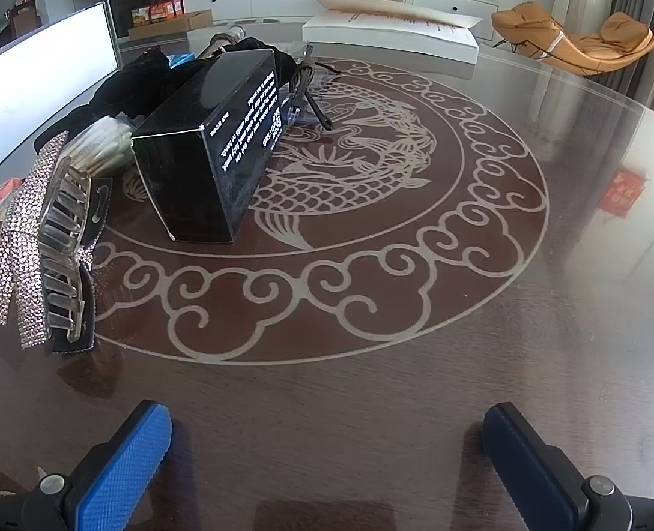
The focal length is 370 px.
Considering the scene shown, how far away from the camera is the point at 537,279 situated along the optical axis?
15.1cm

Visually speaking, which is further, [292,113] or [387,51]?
[387,51]

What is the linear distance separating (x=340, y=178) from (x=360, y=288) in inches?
2.93

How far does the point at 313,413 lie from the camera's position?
11.3cm

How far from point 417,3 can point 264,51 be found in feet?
8.855

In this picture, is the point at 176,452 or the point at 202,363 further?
the point at 202,363

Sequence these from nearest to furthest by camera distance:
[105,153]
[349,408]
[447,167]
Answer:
[349,408]
[105,153]
[447,167]

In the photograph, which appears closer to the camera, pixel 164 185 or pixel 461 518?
pixel 461 518

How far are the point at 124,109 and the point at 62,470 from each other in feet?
0.683

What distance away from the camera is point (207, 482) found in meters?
0.097

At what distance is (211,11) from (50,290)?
3.207 meters

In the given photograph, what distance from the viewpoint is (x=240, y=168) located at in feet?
0.525

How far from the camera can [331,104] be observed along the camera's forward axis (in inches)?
10.21

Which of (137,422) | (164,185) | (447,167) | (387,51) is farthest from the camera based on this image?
(387,51)

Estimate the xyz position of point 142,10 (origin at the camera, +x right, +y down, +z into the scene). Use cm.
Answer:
(-148.5, -214.2, 222.0)

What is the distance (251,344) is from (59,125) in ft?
0.661

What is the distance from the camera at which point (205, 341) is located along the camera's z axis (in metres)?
0.130

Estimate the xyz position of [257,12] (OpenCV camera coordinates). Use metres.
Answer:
(-0.533, -1.998, 2.371)

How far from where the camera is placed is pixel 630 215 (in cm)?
19.2

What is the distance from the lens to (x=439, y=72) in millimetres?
325

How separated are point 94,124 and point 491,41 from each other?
287.5 cm

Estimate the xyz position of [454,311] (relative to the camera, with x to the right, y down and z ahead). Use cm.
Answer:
(5.0, 1.7, 14.0)

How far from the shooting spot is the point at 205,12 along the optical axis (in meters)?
2.333
